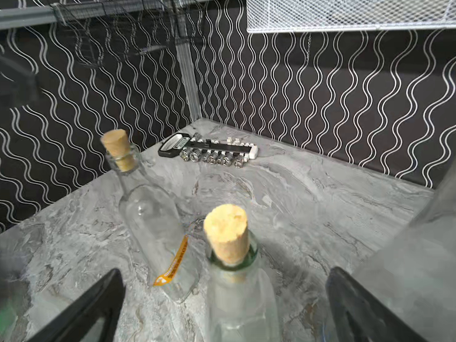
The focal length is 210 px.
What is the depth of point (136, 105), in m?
0.726
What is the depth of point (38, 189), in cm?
57.9
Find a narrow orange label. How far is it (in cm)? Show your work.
Position in the image: (175, 262)
Edges: (160, 285), (187, 243)
Size in pixels = √((187 - 160)² + (285 - 243)²) = 50 px
Actual size ≈ 6.7 cm
Depth = focal length × actual size / size in pixels = 210 × 6.7 / 50 = 28.1 cm
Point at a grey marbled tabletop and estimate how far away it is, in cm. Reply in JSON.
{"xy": [309, 200], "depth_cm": 47.3}
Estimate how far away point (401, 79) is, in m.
0.439
